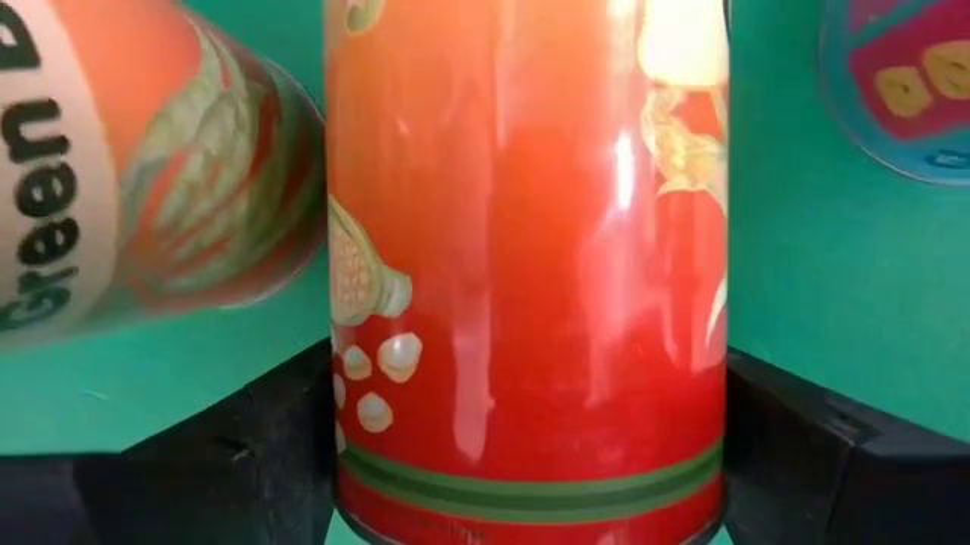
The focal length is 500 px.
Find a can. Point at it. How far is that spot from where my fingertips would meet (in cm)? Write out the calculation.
Where the fingertips would meet: at (529, 352), depth: about 10.9 cm
Can: at (526, 114), depth: about 6.1 cm
Ahead = object depth - fingertip depth = 6.1 - 10.9 = -4.8 cm
Right of the fingertips: about -0.5 cm
Down from the fingertips: about -3.8 cm
Total distance = sqrt(ahead^2 + right^2 + down^2) = sqrt((-4.8)^2 + (-0.5)^2 + (-3.8)^2) = 6.1 cm
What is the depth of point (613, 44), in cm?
6.1
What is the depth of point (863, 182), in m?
0.117
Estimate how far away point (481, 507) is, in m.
0.064
